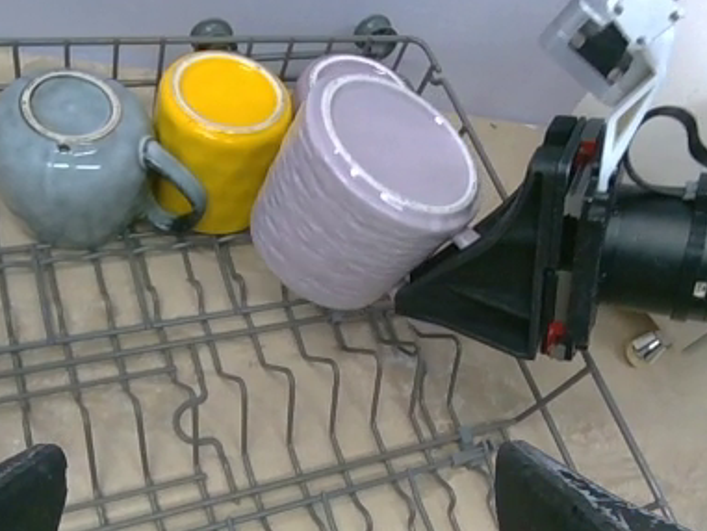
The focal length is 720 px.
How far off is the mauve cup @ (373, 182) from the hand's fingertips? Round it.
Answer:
Something like 21 centimeters.
